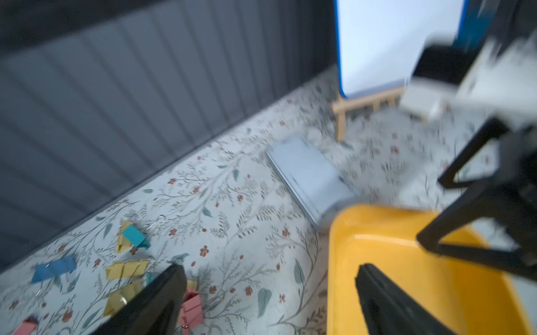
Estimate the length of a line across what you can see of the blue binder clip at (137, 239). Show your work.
Physical size ≈ 5.0 cm
Edge pixels: (126, 228), (146, 247)
Size in pixels = √((146 − 126)² + (247 − 228)²) = 28 px
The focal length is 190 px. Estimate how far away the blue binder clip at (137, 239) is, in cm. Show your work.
Depth = focal length × physical size / size in pixels = 190 × 5.0 / 28 = 33.9 cm
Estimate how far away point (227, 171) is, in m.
0.425
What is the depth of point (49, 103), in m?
0.321
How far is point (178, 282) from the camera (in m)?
0.092
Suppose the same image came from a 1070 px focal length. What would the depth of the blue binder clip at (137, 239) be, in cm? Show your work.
Depth = focal length × physical size / size in pixels = 1070 × 5.0 / 28 = 191.1 cm
